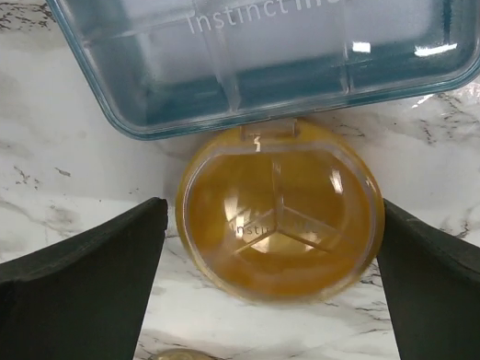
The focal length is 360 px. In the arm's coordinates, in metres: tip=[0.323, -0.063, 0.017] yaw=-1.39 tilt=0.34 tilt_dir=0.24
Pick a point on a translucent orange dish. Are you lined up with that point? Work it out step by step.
Translucent orange dish: at (281, 210)
Where the gripper would land: (267, 205)
Offset right in the picture ≈ 0.006 m
Offset up in the picture ≈ 0.012 m
Picture right, in the arm's axes = (cos(yaw), sin(yaw)) = (cos(-1.39), sin(-1.39)) = (0.180, -0.984)
Picture up, in the arm's axes = (-sin(yaw), cos(yaw)) = (0.984, 0.180)
Move = offset right * picture right + offset up * picture up = 0.006 * (0.180, -0.984) + 0.012 * (0.984, 0.180) = (0.013, -0.004) m
Target = tip + move = (0.323, -0.063) + (0.013, -0.004) = (0.336, -0.067) m
Distance to move = sqrt(0.013^2 + (-0.004)^2) = 0.014 m
Lined up (within 0.02 m)? 0.014 < 0.02, so yes
